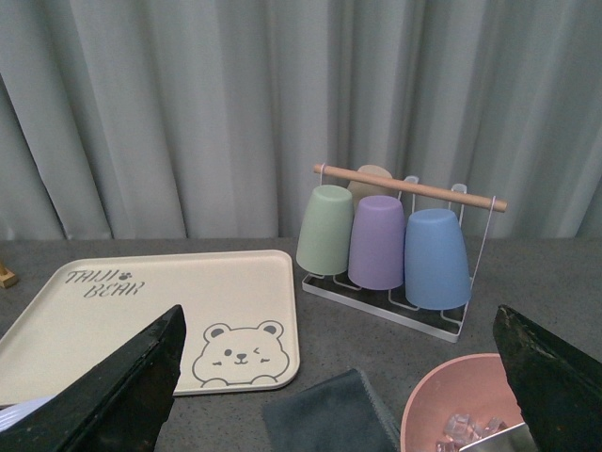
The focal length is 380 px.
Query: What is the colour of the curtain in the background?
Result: The curtain is grey.
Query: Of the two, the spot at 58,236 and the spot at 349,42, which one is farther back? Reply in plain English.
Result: As for the spot at 58,236 and the spot at 349,42, the farther away is the spot at 58,236.
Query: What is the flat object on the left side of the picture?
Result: It is a cream-coloured mat or tray with rounded corners and a dark border.
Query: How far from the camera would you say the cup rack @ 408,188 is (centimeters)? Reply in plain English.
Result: The camera depth at the cup rack @ 408,188 is 48.7 cm.
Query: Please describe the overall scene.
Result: The photograph shows a dark grey tabletop in front of a plain curtain, with several household items arranged upon it. A rack holding upturned cups stands towards the back, a flat item decorated with a cartoon bear lies to the left, and a folded dark cloth and a round container occupy the foreground. Dark gripper fingers intrude at the lower left and right.
